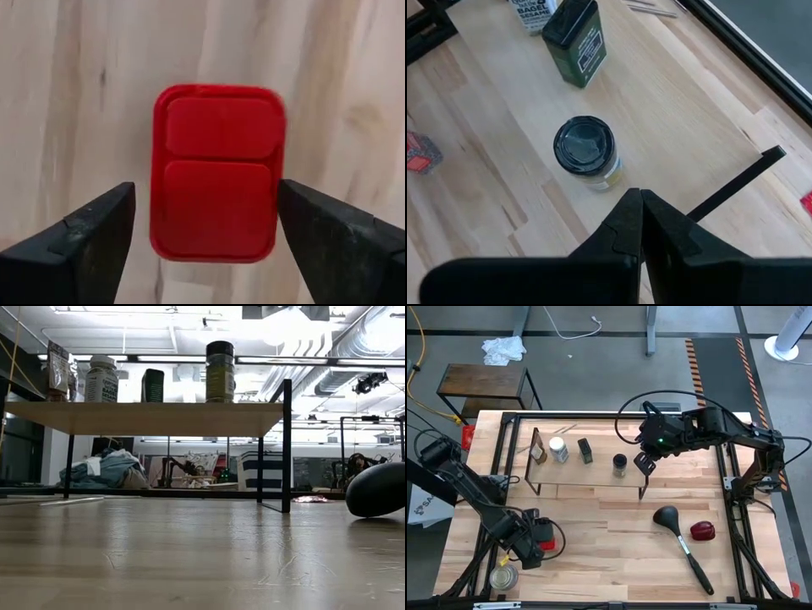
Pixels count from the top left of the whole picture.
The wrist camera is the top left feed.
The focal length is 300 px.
Prompt: Could you work out how far sideways the hand has to go to line up with the red tin seen at column 217, row 172 in centimeters?
Response: Roughly 0.5 centimetres right for the red tin seen at column 217, row 172.

